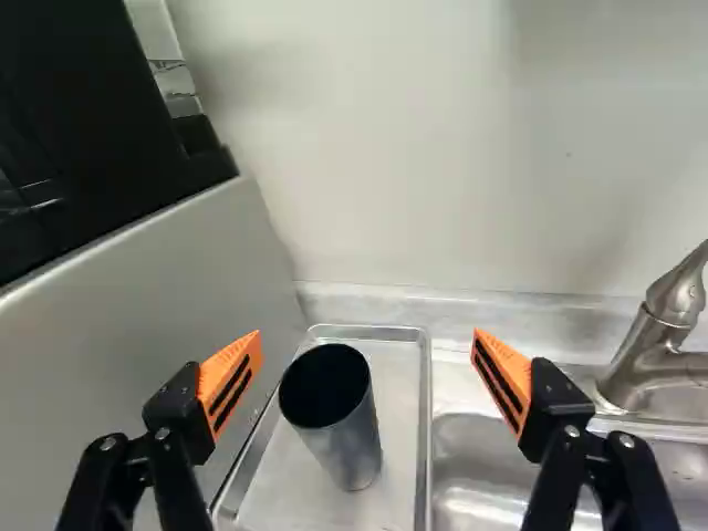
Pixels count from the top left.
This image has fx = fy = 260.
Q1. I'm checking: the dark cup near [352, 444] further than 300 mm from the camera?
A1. no

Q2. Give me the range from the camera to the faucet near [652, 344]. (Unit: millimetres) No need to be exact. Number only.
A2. 280

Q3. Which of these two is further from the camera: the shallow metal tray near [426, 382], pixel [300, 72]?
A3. shallow metal tray near [426, 382]

